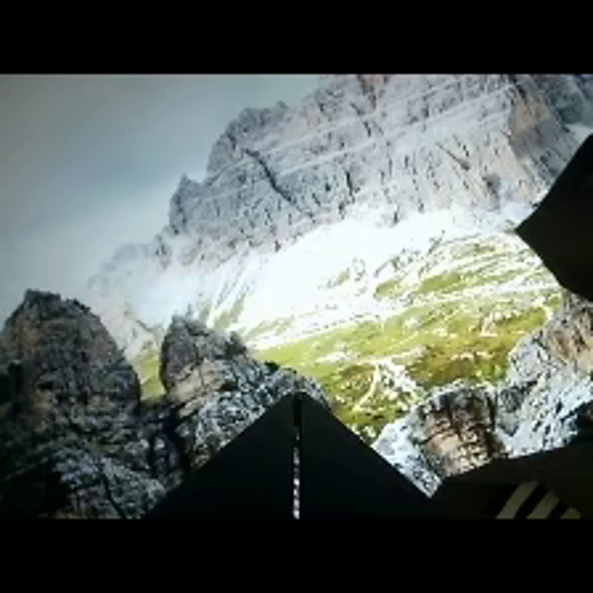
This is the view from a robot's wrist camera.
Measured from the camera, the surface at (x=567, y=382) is 48 centimeters away.
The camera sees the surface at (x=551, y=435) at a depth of 48 centimeters.
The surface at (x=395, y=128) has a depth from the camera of 61 centimeters.
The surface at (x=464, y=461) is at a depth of 50 centimeters.
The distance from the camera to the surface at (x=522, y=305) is 53 centimeters.
